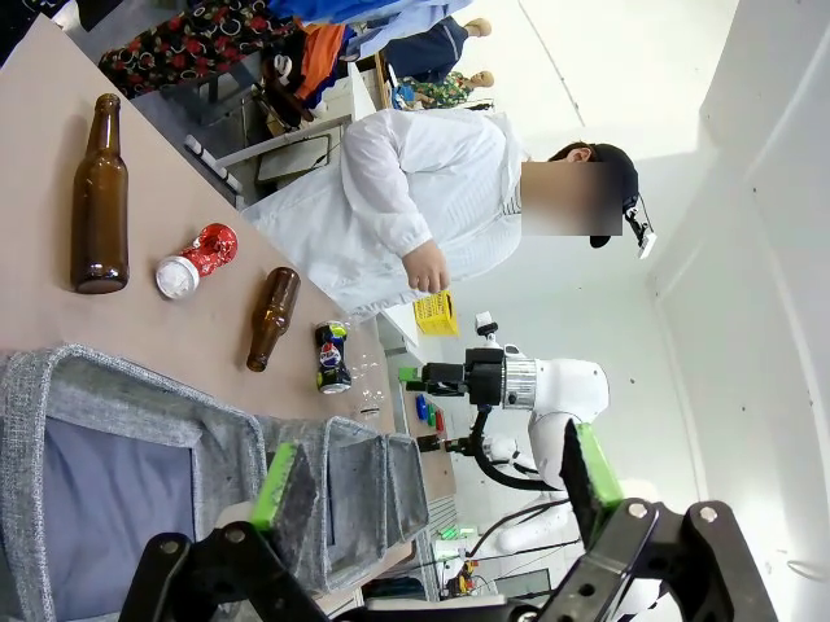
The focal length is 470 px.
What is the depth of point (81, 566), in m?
0.26
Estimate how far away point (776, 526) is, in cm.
206.1
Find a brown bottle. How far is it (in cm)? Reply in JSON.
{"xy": [99, 201], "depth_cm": 32.4}
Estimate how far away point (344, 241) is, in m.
0.93
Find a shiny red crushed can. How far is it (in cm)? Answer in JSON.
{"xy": [179, 272], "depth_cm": 43.9}
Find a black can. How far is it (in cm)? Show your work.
Position in the image: (330, 336)
Edge pixels: (332, 321), (334, 393)
Span in pixels = √((334 - 332)² + (393 - 321)²) = 72 px
Physical span ≈ 13.0 cm
Depth = focal length · physical span / span in pixels = 470 · 13.0 / 72 = 84.9 cm
